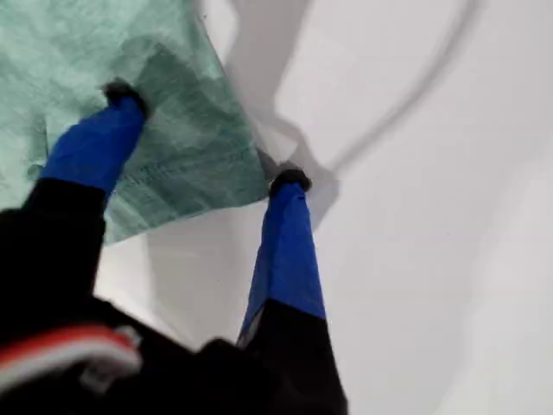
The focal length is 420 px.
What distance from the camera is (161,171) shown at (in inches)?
6.29

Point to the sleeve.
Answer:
(182, 147)
